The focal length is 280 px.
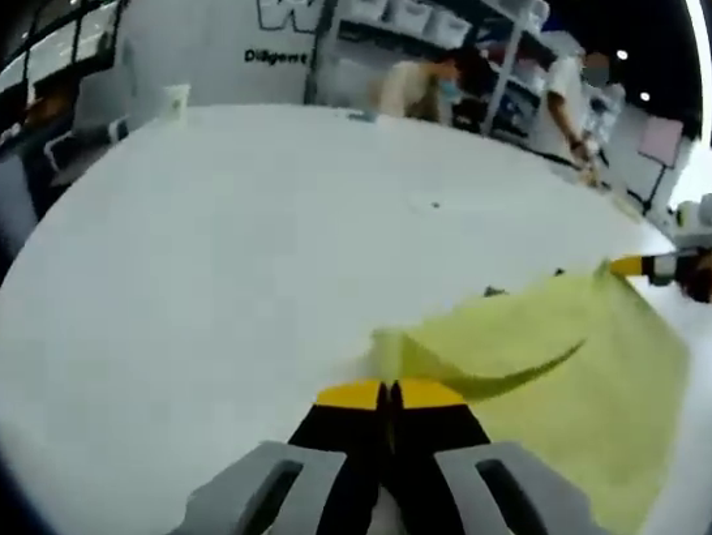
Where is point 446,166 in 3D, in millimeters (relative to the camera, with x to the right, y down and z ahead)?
(159, -180, 453)

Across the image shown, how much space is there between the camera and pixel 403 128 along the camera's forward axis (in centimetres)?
65.6

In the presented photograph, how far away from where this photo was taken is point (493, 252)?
25.5 cm

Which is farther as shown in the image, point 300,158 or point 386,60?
point 386,60

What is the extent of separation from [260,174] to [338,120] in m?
0.385

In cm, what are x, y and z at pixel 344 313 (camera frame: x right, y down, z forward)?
(-0.7, 2.8, 16.8)

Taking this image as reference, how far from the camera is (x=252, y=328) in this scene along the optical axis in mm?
147

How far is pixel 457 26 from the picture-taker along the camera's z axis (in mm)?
1402

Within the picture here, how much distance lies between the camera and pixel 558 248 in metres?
0.304

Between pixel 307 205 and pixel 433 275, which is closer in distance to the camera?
pixel 433 275

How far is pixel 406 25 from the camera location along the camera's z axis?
1.387 meters

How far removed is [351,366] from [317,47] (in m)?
2.482

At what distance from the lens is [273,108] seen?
0.607 m

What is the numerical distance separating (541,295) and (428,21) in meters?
2.278

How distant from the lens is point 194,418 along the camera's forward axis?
0.328 feet

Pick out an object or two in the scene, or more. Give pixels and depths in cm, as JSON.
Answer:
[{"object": "wide white table", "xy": [223, 282], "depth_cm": 16.7}, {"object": "table stand metal shelves", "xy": [419, 22], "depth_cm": 138.1}]

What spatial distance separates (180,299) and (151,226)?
0.322 ft

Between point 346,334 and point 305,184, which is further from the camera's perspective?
point 305,184
